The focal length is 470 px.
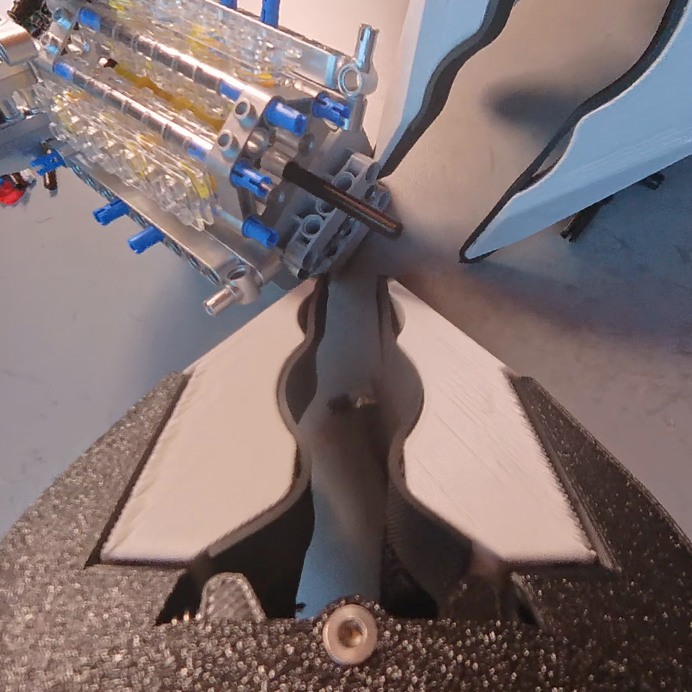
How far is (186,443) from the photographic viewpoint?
82 millimetres

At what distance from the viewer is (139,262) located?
193mm

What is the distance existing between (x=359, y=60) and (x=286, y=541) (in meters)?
0.107

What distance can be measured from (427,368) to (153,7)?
0.124 metres

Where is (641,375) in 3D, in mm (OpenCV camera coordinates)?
(82, 8, 129)

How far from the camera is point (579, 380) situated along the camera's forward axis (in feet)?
0.440

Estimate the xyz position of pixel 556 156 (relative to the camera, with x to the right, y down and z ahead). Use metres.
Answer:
(0.069, -0.062, 0.151)

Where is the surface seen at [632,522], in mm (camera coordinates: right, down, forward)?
(42, 25, 68)

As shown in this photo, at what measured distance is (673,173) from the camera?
0.455 feet

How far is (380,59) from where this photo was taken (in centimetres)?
18.1

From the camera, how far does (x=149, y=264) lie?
191mm

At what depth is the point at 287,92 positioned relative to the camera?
11.3 cm

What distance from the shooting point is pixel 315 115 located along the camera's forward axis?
0.388ft

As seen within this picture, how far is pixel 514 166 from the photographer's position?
15.4 cm
